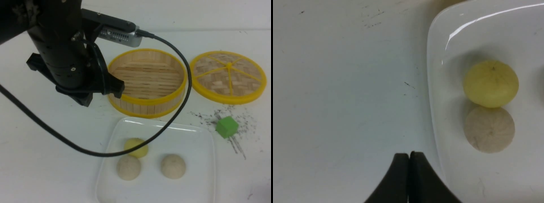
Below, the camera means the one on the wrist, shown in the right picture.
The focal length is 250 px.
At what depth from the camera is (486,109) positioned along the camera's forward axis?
0.882 feet

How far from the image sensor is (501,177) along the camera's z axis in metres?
0.302

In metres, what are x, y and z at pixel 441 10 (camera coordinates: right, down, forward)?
(0.037, -0.104, 0.296)

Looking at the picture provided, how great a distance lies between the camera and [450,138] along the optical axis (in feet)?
0.989

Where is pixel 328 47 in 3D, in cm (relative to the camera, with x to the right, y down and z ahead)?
(-9.9, -6.6, 31.0)

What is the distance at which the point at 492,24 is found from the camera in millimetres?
286

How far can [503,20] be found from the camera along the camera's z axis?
0.285 meters

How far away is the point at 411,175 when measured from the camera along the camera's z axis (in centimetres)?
9.5

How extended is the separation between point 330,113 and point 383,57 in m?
0.097

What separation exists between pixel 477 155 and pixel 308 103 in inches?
8.51

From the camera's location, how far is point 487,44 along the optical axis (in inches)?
11.36

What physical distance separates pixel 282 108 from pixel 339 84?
0.082m

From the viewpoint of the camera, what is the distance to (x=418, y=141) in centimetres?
30.9

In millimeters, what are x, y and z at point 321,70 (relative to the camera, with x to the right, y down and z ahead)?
(-108, -38, 313)

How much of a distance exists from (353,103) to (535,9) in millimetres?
229

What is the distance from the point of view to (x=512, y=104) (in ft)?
0.961

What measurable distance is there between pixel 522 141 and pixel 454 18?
0.522ft

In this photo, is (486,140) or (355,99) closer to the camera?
(486,140)

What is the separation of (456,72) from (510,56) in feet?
0.195

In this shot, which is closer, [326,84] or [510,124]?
[510,124]

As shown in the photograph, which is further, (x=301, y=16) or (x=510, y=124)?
(x=301, y=16)
